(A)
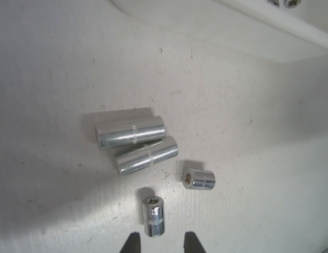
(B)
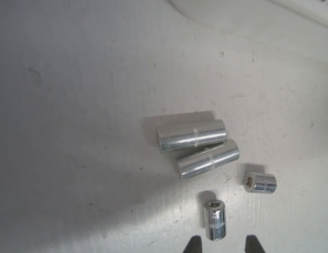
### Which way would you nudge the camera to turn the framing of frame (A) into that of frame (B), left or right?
left

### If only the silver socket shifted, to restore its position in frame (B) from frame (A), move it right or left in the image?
right

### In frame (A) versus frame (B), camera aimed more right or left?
right

